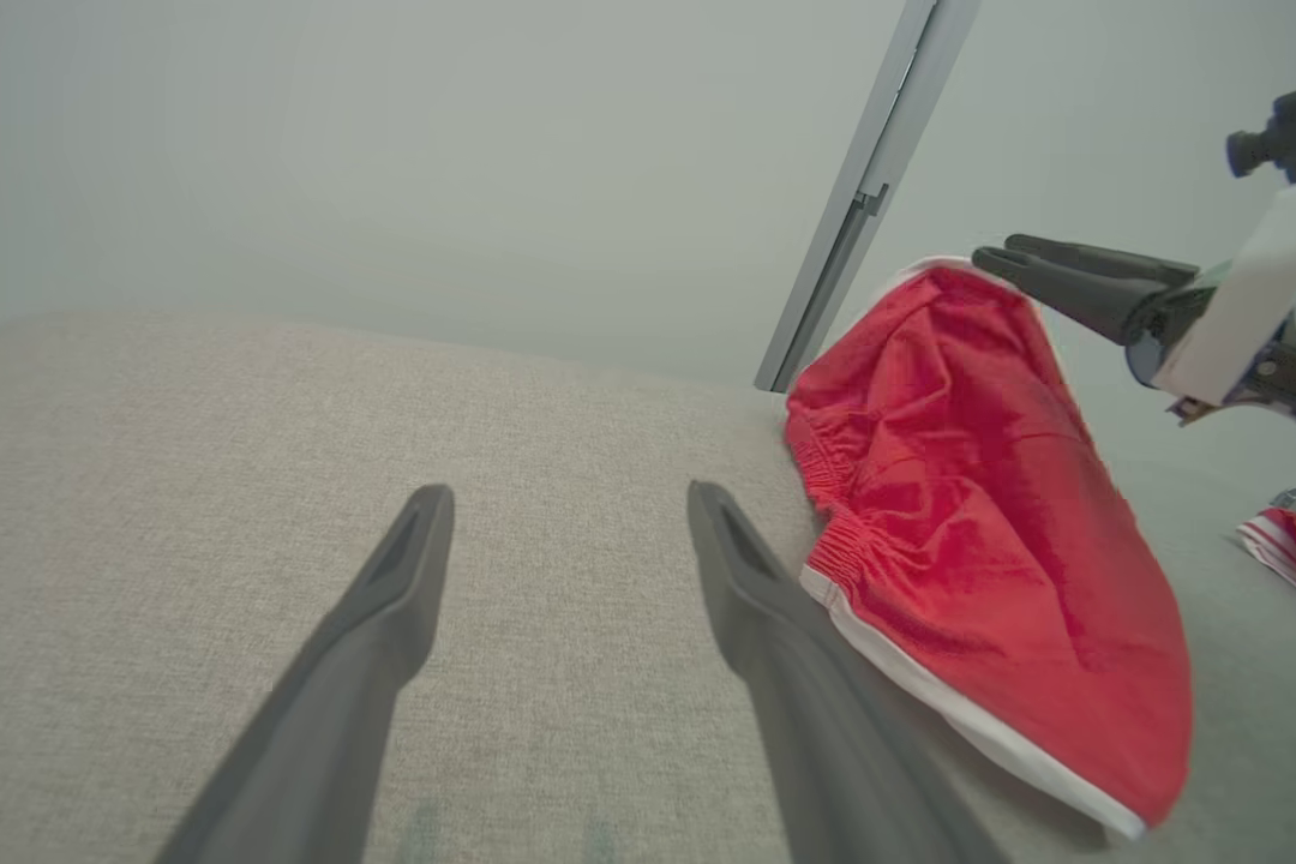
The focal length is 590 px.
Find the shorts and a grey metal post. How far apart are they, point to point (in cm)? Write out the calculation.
Shorts: at (965, 517), depth ≈ 24.6 cm
Grey metal post: at (856, 203), depth ≈ 65.6 cm
Gap in the image plane ≈ 34.5 cm
Depth gap = 65.6 − 24.6 = 41.0 cm
Distance = √(gap in the image plane² + depth gap²) = √(34.5² + 41.0²) = 53.6 cm
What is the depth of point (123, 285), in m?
0.63
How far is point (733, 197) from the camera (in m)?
0.63
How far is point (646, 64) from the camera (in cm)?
55.5
